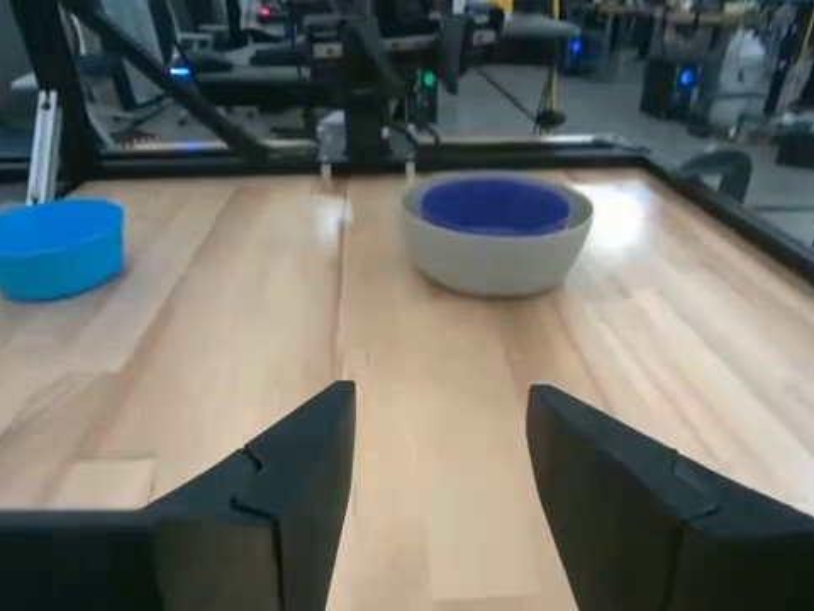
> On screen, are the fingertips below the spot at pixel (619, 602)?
No.
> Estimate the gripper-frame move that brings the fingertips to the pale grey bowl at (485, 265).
The hand-frame displacement from the fingertips to the pale grey bowl at (485, 265) is 5.3 cm to the right, 6.3 cm down and 31.4 cm forward.
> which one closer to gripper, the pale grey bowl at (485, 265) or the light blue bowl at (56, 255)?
Closer one's the pale grey bowl.
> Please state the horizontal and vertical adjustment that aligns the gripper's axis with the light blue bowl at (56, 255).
Go 27.5 cm to the left and 5.3 cm down.
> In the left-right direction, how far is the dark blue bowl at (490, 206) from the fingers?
7.1 cm to the right.
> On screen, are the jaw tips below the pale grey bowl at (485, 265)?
Yes.
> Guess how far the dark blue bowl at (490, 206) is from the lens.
Roughly 51.4 cm.
